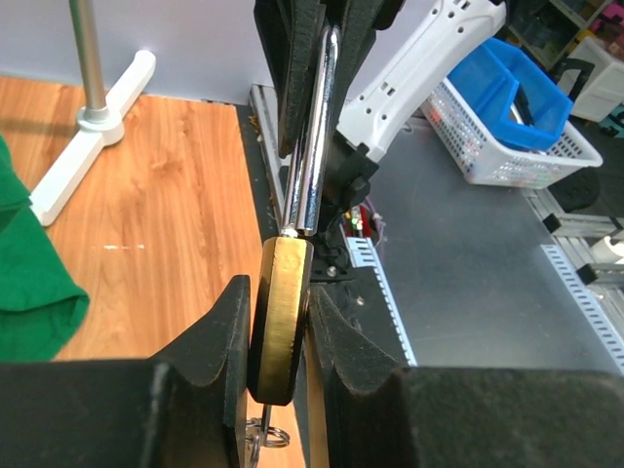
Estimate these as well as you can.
<question>How much extra distance from the camera does the spot at (530, 40) have compared with the spot at (395, 289)?
[A] 3.737 m
[B] 7.759 m</question>
<answer>A</answer>
<question>How far is the spot at (163, 206) to the spot at (428, 302)?
[A] 1.258 m
[B] 0.367 m
[C] 2.330 m
[D] 0.679 m</question>
<answer>B</answer>
<question>quick q: the spot at (375, 206) under 0.4 m from the cam?
[A] No
[B] Yes</question>
<answer>A</answer>
